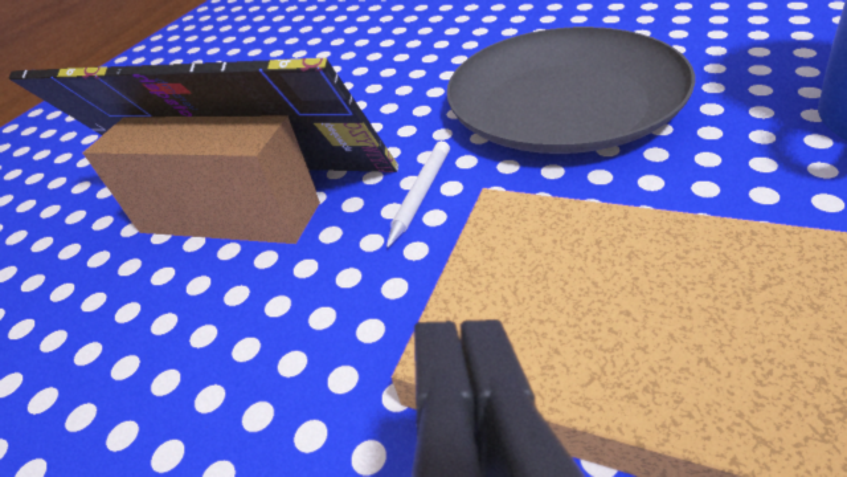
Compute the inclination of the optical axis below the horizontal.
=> 43°
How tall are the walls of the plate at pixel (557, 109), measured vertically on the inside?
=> 0.017 m
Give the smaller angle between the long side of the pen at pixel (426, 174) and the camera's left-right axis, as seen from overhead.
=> 70°
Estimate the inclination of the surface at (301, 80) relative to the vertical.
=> 28°
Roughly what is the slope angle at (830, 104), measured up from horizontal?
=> 82°
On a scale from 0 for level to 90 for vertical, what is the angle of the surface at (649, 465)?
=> 90°
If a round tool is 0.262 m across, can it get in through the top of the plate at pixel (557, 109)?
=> no
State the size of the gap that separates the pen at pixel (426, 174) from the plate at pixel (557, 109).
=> 0.015 m
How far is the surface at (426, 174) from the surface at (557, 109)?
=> 0.100 m
